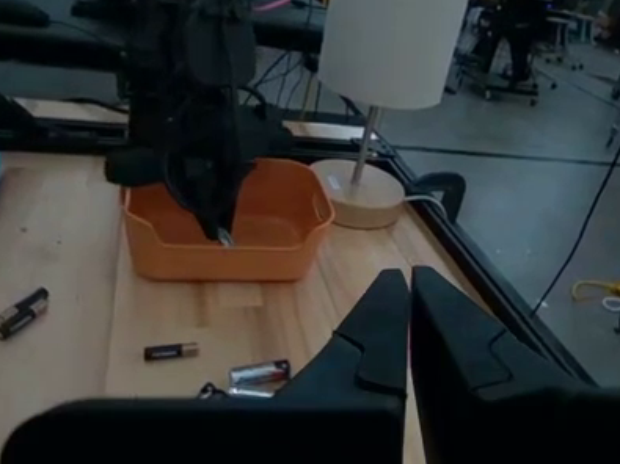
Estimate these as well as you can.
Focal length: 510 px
> Estimate the distance from the camera to the silver battery at [269, 372].
I'd estimate 41.8 centimeters.
> I'd like to know the vertical offset, gripper frame, from my fingers' line to the silver battery at [269, 372].
Target offset 22.3 centimeters down.
> Say whether the arm needs to shift left or right to align with the silver battery at [269, 372].
The answer is left.
